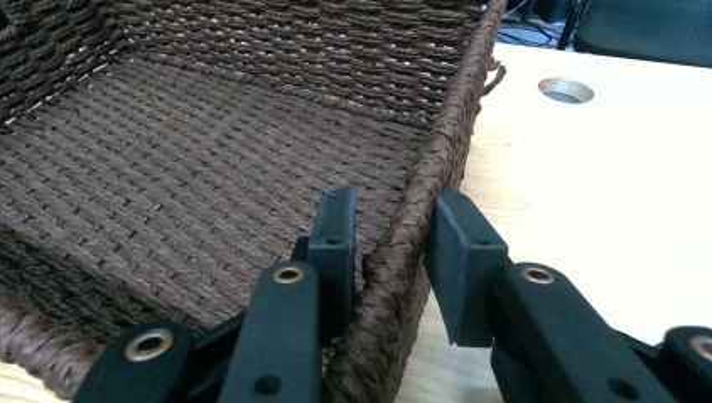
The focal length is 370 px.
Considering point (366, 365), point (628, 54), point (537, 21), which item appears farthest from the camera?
point (537, 21)

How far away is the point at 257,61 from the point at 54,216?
19.8 centimetres

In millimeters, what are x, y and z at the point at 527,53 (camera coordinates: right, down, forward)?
(188, -163, 401)

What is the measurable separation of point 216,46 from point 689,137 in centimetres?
41.0

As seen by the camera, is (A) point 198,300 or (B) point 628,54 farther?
(B) point 628,54

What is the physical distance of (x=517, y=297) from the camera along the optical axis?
65mm

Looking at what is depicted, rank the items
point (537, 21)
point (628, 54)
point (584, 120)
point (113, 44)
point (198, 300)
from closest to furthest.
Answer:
point (198, 300) < point (584, 120) < point (113, 44) < point (628, 54) < point (537, 21)

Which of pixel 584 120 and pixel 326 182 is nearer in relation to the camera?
pixel 326 182

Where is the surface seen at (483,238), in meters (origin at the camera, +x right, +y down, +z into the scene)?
(0.026, 0.008, 0.075)

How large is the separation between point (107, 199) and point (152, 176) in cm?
3.4

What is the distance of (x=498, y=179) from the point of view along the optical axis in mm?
267

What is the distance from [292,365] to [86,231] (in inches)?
10.01

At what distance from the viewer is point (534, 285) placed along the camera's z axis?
6.7 centimetres

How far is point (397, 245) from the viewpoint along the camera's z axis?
8.0 cm

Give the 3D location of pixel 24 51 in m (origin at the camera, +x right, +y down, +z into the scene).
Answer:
(-0.279, -0.127, 0.307)

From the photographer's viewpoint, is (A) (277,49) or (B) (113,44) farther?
(B) (113,44)

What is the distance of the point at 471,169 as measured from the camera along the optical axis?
0.903 ft

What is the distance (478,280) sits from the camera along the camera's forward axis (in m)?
0.075

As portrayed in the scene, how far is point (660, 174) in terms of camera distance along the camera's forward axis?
0.265 metres

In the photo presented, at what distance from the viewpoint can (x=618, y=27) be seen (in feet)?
2.707

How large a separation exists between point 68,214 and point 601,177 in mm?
377

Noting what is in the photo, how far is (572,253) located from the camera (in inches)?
8.72

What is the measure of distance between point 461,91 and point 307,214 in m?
0.143
